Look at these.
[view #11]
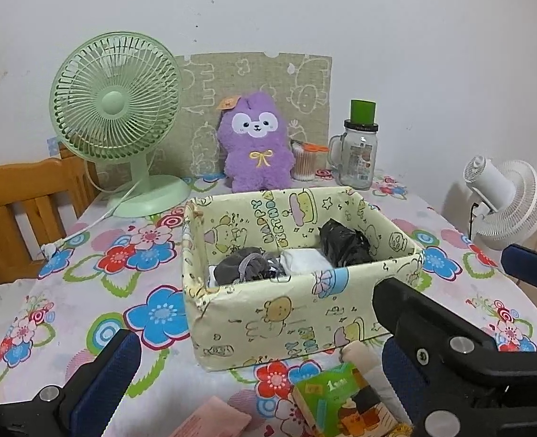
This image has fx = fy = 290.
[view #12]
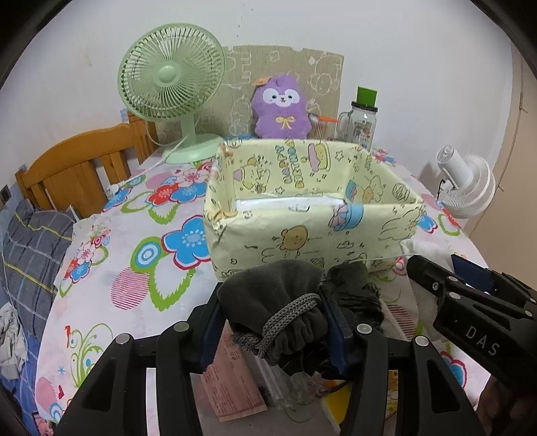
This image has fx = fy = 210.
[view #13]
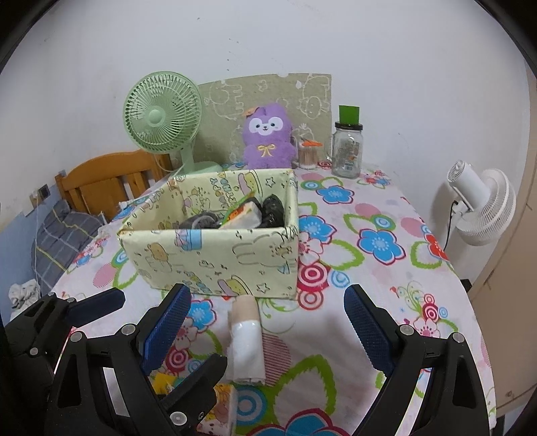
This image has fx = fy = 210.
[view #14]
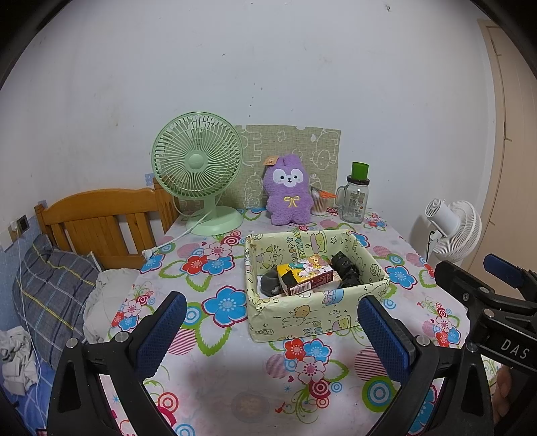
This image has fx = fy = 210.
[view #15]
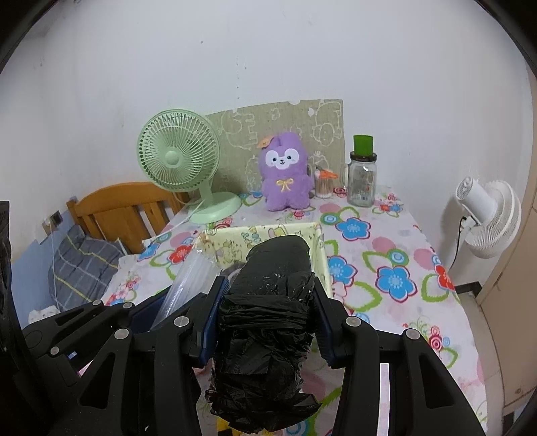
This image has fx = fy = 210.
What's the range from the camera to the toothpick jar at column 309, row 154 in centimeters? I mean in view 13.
53.3 cm.
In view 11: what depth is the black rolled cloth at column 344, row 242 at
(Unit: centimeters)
29.8 cm.
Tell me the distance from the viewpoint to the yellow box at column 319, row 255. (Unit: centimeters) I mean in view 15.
26.1 cm.
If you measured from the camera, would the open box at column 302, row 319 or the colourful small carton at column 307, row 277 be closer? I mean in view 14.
The open box.
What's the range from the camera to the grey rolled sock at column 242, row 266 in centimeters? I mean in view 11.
28.8 cm.
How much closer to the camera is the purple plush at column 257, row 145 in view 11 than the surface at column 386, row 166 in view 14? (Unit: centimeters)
12.8 cm.
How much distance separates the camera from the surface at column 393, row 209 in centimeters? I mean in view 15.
47.8 cm.
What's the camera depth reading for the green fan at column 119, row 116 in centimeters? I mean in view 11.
36.9 cm.
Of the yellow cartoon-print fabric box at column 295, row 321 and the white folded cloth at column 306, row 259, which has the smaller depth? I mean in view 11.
The yellow cartoon-print fabric box.
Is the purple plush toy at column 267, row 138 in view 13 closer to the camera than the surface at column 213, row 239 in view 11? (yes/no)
No.
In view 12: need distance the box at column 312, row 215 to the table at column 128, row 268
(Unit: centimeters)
22.6 cm.
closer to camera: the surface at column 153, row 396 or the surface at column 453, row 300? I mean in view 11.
The surface at column 153, row 396.
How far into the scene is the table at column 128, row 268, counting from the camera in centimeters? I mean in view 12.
21.1 cm.
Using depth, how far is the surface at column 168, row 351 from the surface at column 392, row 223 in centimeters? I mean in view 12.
17.7 cm.
